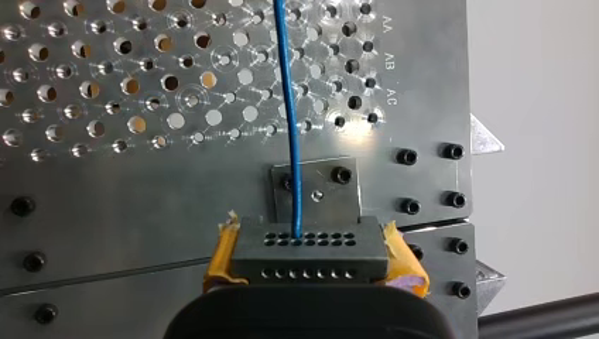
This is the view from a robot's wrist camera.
Along the camera's viewing axis, the surface at (339, 158) is 24 cm out.
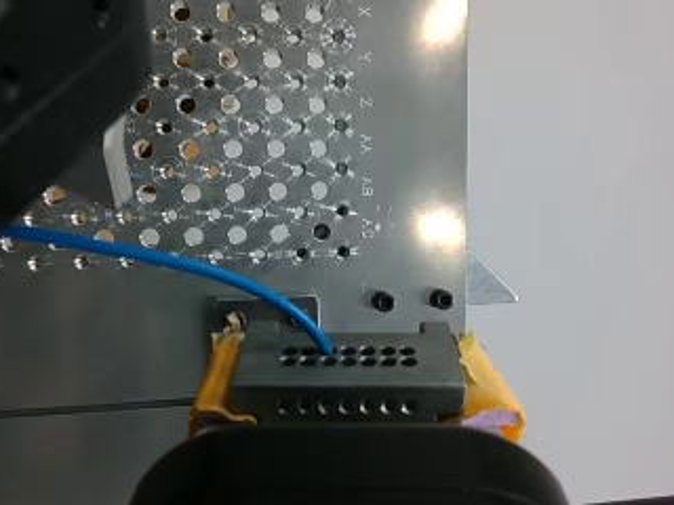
Along the camera's viewing axis, the surface at (196, 346) is 30 cm out.
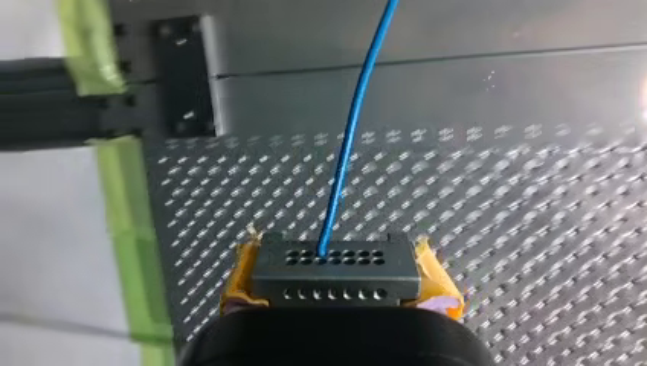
Along the camera's viewing axis, the surface at (147, 105) is 41 cm out.
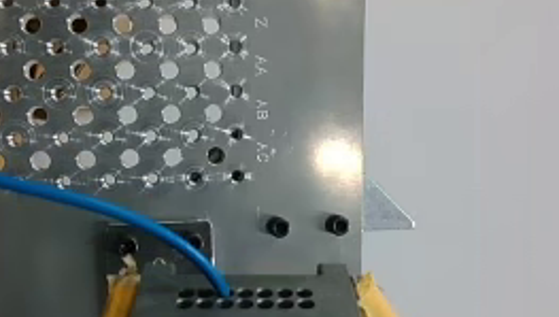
Along the camera's viewing axis, the surface at (100, 311) is 29 cm out.
